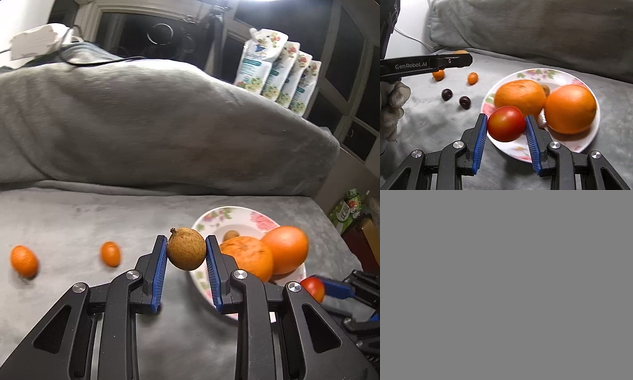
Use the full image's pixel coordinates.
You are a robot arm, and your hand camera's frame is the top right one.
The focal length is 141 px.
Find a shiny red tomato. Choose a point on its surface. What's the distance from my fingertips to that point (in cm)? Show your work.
Where the fingertips would meet: at (505, 121), depth ≈ 12.9 cm
Shiny red tomato: at (506, 126), depth ≈ 11.3 cm
Ahead = object depth − fingertip depth = 11.3 − 12.9 = -1.6 cm
Right of the fingertips ≈ 0.1 cm
Down from the fingertips ≈ 0.0 cm
Distance = √(ahead² + right² + down²) = √((-1.6)² + 0.1² + 0.0²) = 1.6 cm
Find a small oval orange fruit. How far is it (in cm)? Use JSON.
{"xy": [472, 78], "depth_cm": 30.7}
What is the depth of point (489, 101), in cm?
22.5
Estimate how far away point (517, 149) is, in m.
0.16
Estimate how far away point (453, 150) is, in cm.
7.2
